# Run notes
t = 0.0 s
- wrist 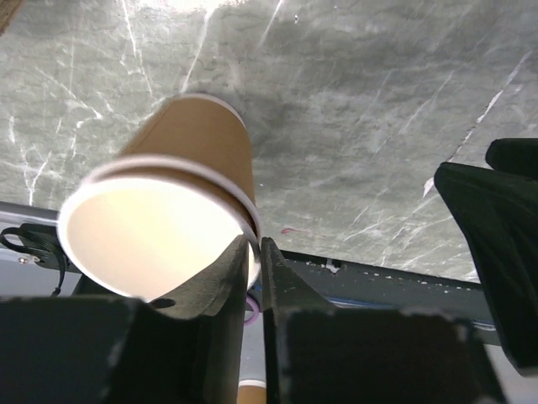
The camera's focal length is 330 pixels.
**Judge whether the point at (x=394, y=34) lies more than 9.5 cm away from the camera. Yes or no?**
yes

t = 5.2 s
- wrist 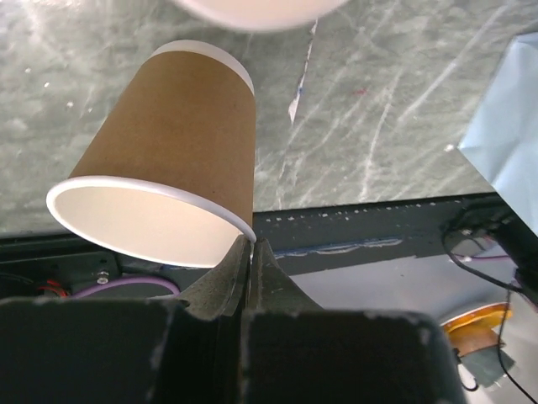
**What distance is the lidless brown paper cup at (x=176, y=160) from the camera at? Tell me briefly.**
The camera is 11.3 cm from the lidless brown paper cup at (x=176, y=160).

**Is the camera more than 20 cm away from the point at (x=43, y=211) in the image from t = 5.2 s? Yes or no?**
yes

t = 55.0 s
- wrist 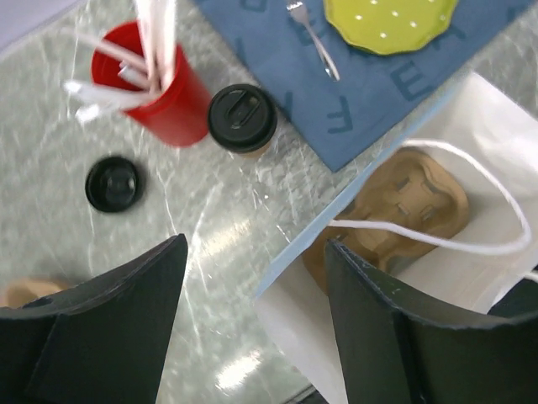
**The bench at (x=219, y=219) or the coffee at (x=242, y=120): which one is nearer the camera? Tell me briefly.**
Looks like the coffee.

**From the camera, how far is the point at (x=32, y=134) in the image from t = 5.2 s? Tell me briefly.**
Its depth is about 21.0 cm.

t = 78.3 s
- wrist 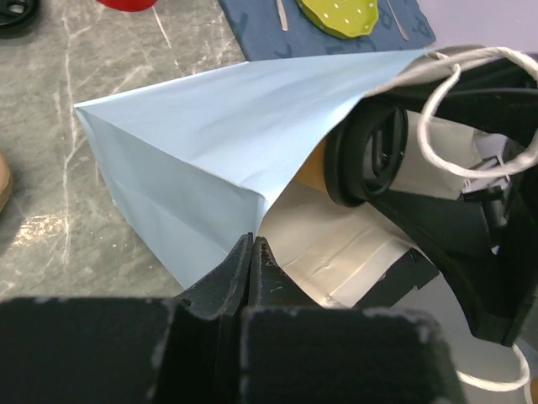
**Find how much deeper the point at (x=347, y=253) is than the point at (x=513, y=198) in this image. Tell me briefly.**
Just about 7.3 cm.

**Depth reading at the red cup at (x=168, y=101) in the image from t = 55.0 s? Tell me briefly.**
I'd estimate 37.0 cm.

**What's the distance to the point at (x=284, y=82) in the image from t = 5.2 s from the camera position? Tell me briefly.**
Somewhere near 22.7 cm.

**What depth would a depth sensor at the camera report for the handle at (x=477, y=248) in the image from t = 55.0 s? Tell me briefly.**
Close to 25.5 cm.

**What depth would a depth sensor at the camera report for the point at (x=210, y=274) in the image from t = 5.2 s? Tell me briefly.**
It's roughly 9.7 cm from the lens.

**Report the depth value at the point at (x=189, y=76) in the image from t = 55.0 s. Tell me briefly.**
39.2 cm from the camera.

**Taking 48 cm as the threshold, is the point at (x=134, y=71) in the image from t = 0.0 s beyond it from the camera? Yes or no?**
no

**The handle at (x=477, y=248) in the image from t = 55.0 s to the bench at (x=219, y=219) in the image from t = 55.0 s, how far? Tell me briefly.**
33.5 cm

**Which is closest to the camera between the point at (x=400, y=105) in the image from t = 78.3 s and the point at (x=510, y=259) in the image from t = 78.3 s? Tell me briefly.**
The nearer one is the point at (x=510, y=259) in the image from t = 78.3 s.

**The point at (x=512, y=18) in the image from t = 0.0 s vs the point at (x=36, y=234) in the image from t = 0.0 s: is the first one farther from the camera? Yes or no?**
no

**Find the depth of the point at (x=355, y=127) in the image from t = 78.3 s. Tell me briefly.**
It's roughly 19.9 cm from the lens.

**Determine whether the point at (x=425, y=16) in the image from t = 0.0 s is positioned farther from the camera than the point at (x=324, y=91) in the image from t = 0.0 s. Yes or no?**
no

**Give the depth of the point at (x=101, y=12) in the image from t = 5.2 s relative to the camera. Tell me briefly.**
The depth is 17.1 cm.

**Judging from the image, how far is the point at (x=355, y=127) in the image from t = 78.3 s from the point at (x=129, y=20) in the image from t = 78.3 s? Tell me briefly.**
The distance is about 35.8 cm.

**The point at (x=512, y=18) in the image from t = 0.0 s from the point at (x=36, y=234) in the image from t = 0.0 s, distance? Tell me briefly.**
Approximately 40.1 cm.

